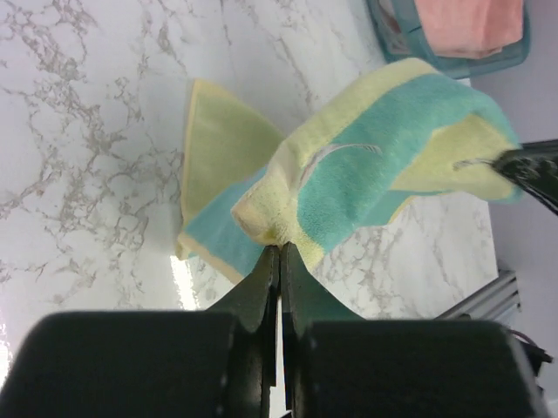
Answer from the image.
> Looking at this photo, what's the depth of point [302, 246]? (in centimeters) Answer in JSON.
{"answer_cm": 15.3}
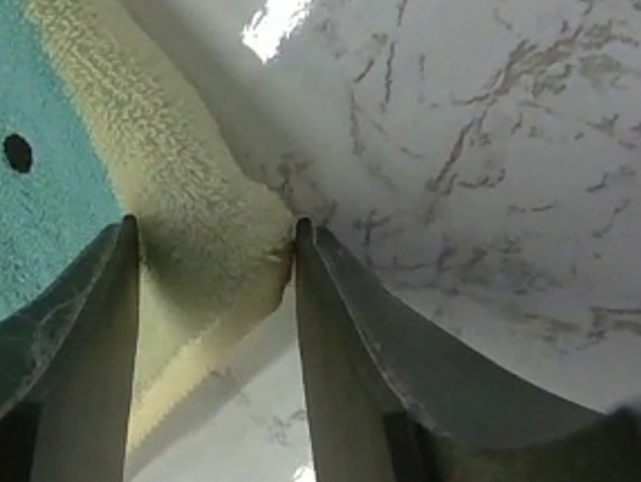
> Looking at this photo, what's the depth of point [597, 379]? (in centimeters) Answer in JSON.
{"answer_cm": 13.9}
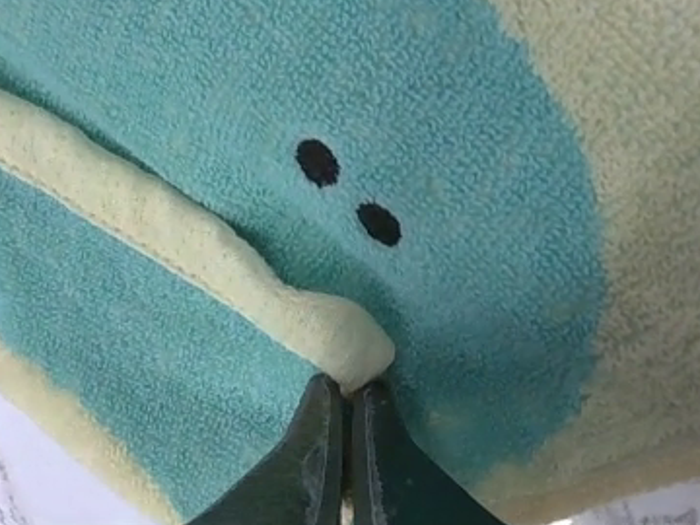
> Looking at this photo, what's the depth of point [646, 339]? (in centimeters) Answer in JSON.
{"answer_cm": 10.1}
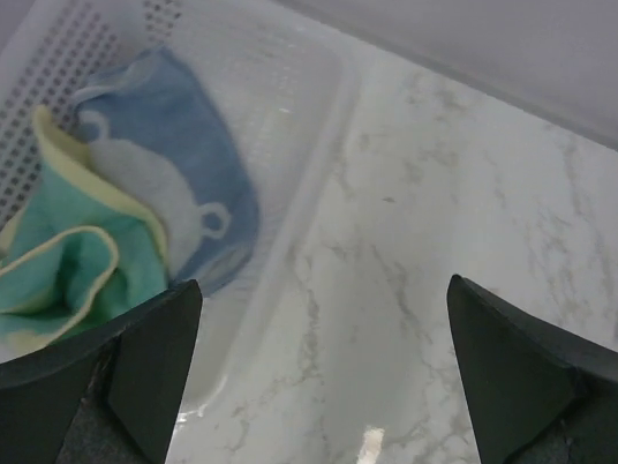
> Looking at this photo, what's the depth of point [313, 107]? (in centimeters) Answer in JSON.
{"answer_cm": 49.5}
